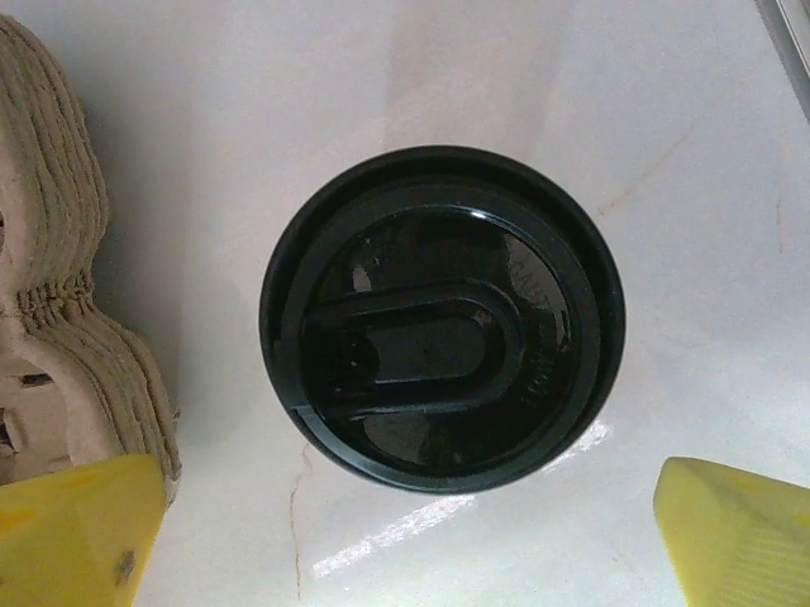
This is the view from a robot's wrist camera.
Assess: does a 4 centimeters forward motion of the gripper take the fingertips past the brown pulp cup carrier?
nope
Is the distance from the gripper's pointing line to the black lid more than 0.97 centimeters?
yep
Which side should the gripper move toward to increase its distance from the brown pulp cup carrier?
right
